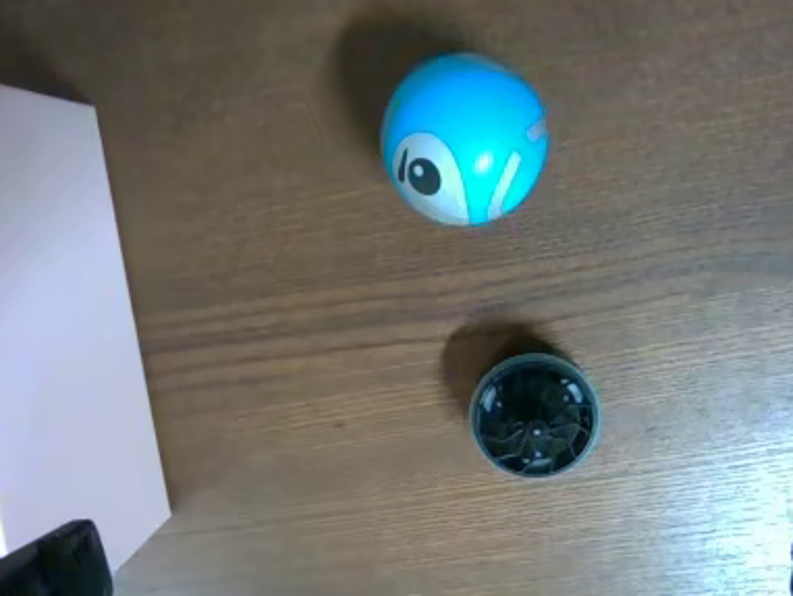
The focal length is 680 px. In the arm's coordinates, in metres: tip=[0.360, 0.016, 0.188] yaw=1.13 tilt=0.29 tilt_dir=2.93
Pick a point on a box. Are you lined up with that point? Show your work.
Box: pixel (3, 455)
Going straight down, the gripper lands at: (465, 325)
Error right in the picture ≈ -0.142 m
Error up in the picture ≈ -0.029 m
Picture right, in the arm's axes = (cos(yaw), sin(yaw)) = (cos(1.13), sin(1.13)) = (0.427, 0.904)
Picture up, in the arm's axes = (-sin(yaw), cos(yaw)) = (-0.904, 0.427)
Move = error right · picture right + error up · picture up = -0.142 · (0.427, 0.904) + (-0.029) · (-0.904, 0.427) = (-0.034, -0.141) m
Target = tip + move = (0.360, 0.016) + (-0.034, -0.141) = (0.326, -0.125) m
Distance to move = √((-0.034)² + (-0.141)²) = 0.145 m
Lined up (within 0.02 m)? 0.145 ≥ 0.02, so no
